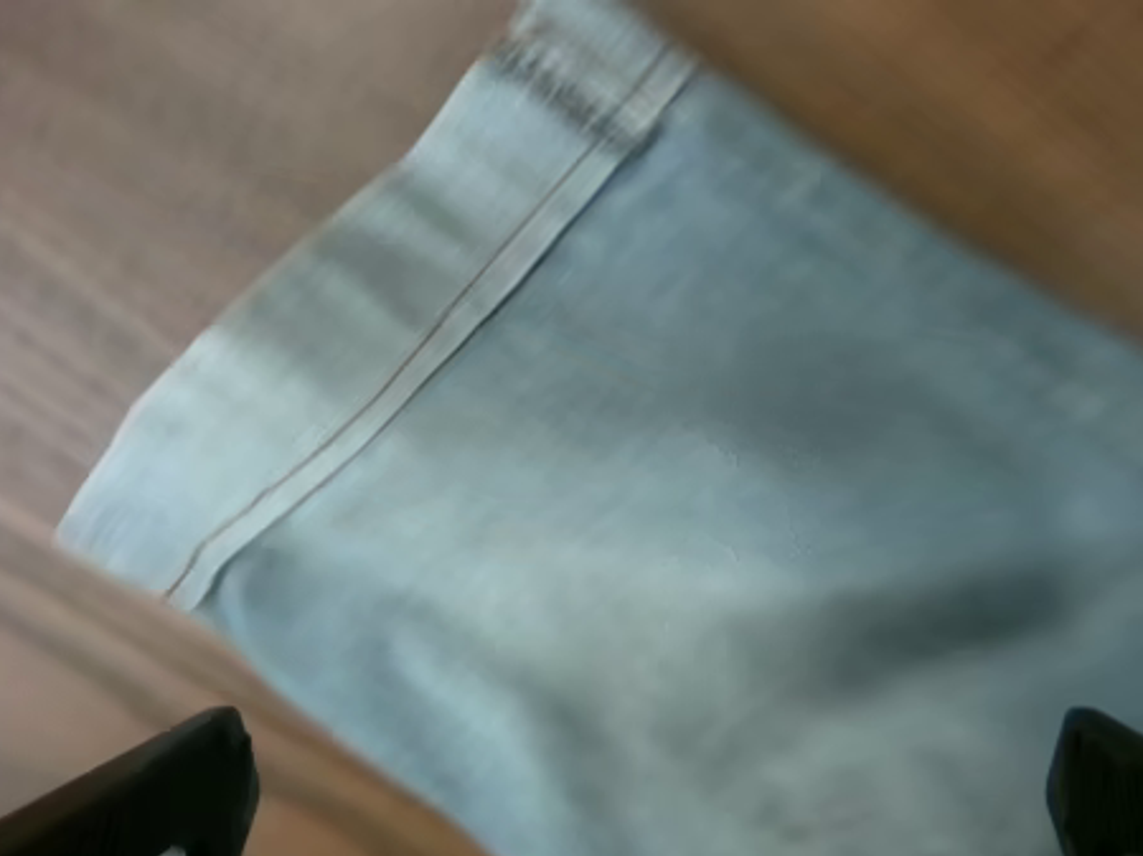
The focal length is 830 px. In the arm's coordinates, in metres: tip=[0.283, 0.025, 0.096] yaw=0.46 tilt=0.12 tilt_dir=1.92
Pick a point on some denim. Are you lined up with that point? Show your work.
Denim: pixel (648, 483)
Where the gripper would land: (650, 447)
Gap right in the picture ≈ 0.000 m
Gap up in the picture ≈ -0.010 m
Picture right, in the arm's axes = (cos(yaw), sin(yaw)) = (cos(0.46), sin(0.46)) = (0.896, 0.444)
Picture up, in the arm's axes = (-sin(yaw), cos(yaw)) = (-0.444, 0.896)
Move = gap right × picture right + gap up × picture up = 0.000 × (0.896, 0.444) + (-0.010) × (-0.444, 0.896) = (0.004, -0.009) m
Target = tip + move = (0.283, 0.025) + (0.004, -0.009) = (0.287, 0.016) m
Length of the move = √(0.004² + (-0.009)²) = 0.010 m
Lined up (within 0.02 m)? 0.010 < 0.02, so yes
